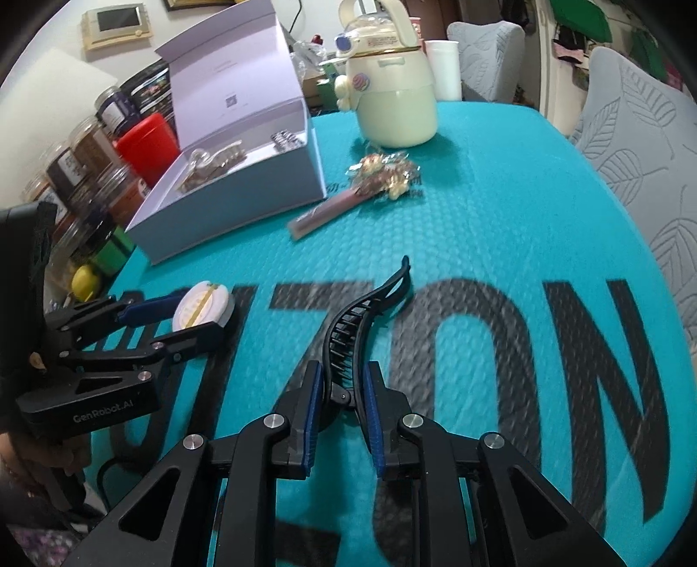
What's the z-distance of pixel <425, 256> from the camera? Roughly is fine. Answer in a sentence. From the look of it, pixel <425, 256> is 7 inches from the camera.
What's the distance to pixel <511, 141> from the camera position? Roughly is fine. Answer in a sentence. Pixel <511, 141> appears at a camera distance of 9 inches.
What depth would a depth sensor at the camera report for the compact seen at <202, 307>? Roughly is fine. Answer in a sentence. Along the camera's viewing axis, the compact seen at <202, 307> is 7 inches out.
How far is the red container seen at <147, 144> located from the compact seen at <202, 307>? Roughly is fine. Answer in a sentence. The red container seen at <147, 144> and the compact seen at <202, 307> sit about 14 inches from each other.
